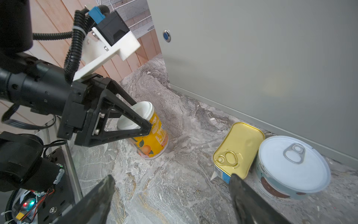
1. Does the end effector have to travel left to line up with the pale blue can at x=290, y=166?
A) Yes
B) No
B
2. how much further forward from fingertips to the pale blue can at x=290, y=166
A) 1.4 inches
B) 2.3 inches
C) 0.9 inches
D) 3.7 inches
B
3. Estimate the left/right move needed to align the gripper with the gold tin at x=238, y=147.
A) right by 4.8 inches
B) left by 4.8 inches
A
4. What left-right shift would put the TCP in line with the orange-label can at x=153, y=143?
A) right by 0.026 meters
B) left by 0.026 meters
B
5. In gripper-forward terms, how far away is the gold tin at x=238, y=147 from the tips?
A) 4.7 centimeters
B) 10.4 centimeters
B
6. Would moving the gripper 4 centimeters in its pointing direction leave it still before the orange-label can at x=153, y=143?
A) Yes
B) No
A
